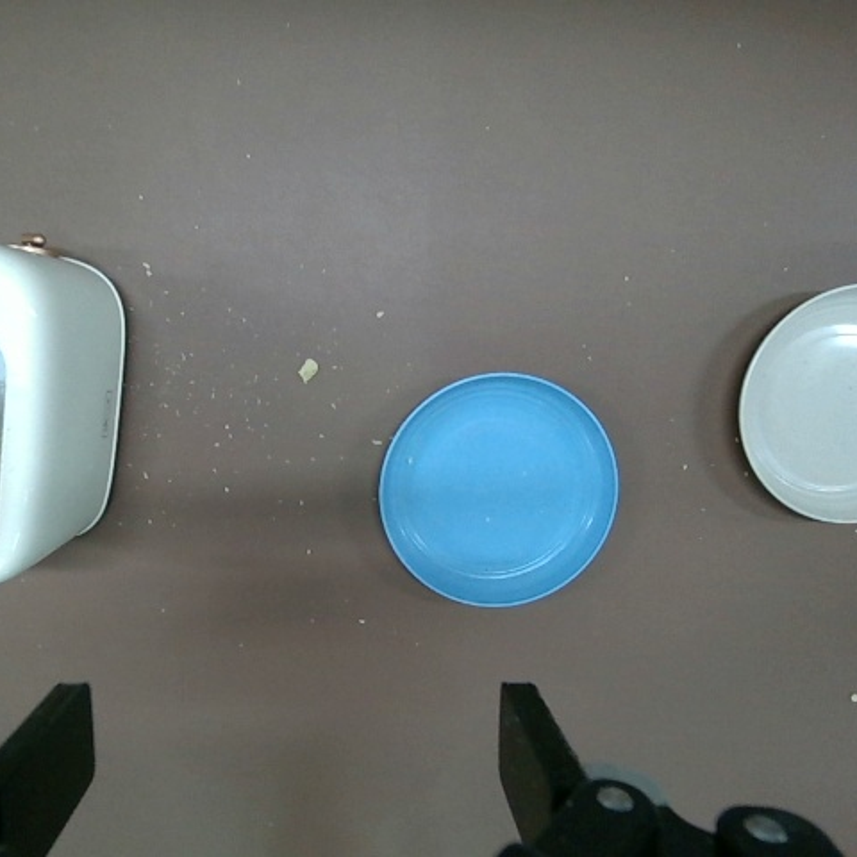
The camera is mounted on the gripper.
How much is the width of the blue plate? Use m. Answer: Roughly 0.199 m
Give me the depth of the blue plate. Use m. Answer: Roughly 0.589 m
